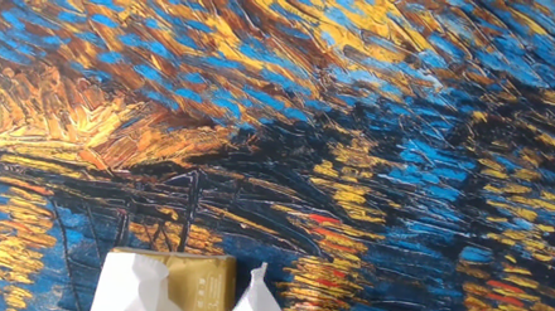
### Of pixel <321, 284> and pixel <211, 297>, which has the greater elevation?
Pixel <211, 297>.

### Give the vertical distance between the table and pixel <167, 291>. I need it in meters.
0.063 m.

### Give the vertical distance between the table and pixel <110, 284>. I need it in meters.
0.086 m.

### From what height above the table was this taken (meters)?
0.445 m.

